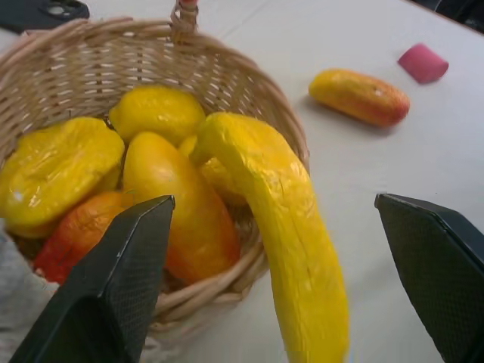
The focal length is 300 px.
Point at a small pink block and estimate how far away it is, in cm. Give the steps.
Pixel: (423, 63)
Endpoints: (408, 50), (439, 78)
Size in pixels = √((439 − 408)² + (78 − 50)²) = 42 px
Physical size ≈ 6.2 cm
Distance from the camera = focal length × physical size / size in pixels = 300 × 6.2 / 42 = 44.3 cm
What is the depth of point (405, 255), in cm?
8.5
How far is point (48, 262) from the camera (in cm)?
16.3
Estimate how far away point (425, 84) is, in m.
0.44
